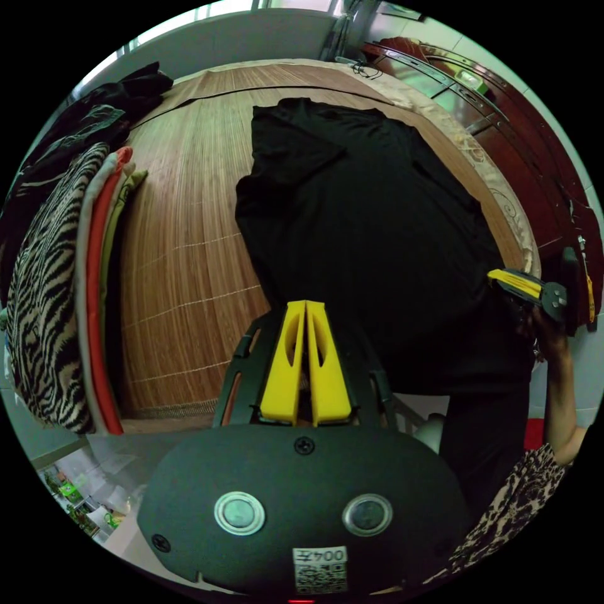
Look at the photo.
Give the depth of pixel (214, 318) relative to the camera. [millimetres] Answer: 176
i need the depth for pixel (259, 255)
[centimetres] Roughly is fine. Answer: 19
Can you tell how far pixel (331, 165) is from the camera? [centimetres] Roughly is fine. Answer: 23
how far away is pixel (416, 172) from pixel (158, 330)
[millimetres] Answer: 519
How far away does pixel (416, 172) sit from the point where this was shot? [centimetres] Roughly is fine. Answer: 26
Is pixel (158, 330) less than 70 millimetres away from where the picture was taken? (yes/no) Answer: no
